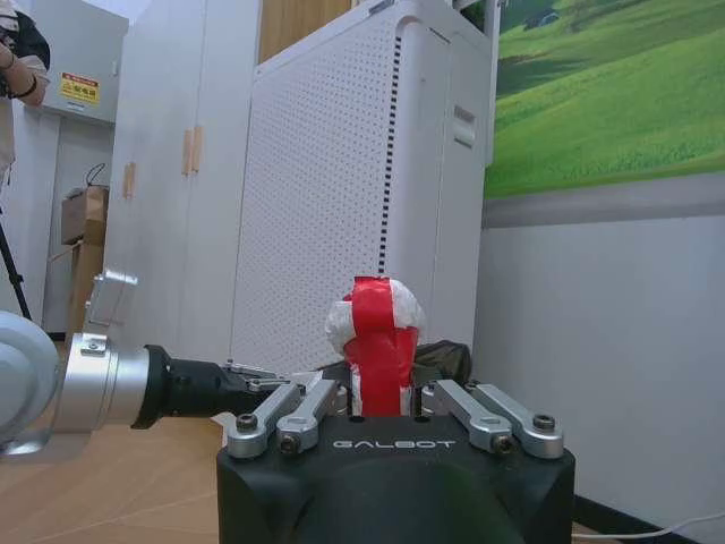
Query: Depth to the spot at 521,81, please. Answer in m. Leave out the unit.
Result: 1.183
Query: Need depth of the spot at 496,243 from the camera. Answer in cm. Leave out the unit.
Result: 120.9
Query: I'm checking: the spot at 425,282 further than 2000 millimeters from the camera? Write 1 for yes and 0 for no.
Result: 0
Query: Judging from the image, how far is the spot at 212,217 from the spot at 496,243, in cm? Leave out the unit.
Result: 86.1
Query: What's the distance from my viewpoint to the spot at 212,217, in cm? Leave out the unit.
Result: 139.4
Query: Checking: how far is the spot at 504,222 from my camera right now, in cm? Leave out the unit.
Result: 119.5
